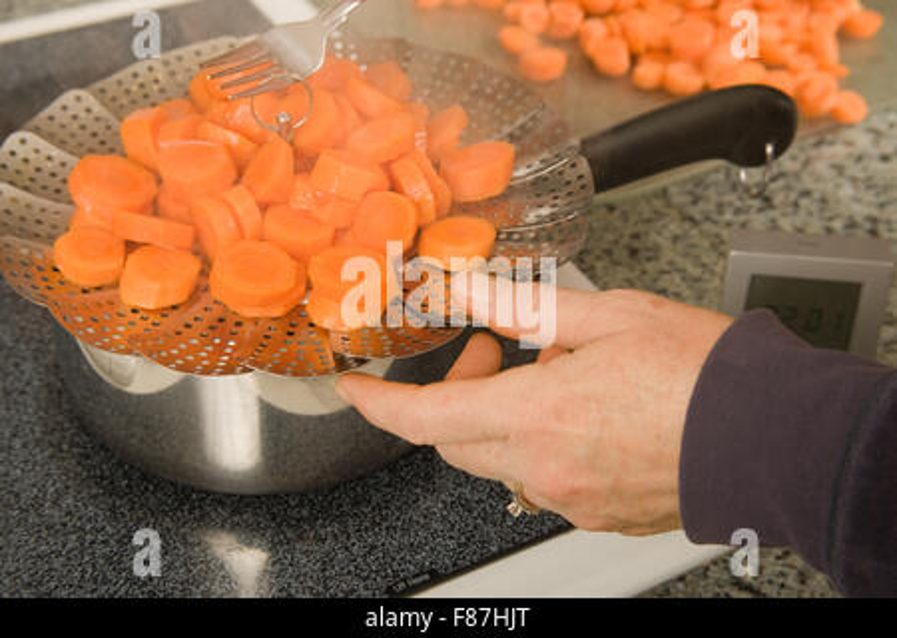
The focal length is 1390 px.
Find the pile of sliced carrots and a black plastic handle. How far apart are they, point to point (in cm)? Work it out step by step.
Pile of sliced carrots: pixel (278, 194), depth ≈ 63.3 cm
Black plastic handle: pixel (694, 134), depth ≈ 68.0 cm
Difference across the image ≈ 20.2 cm
Depth difference = 68.0 - 63.3 = 4.7 cm
Straight-line distance = √(difference across the image² + depth difference²) = √(20.2² + 4.7²) = 20.7 cm
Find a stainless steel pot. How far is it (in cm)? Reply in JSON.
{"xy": [234, 419], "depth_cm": 60.1}
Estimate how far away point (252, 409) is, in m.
0.598
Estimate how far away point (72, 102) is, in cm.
67.4
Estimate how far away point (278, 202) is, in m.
0.636
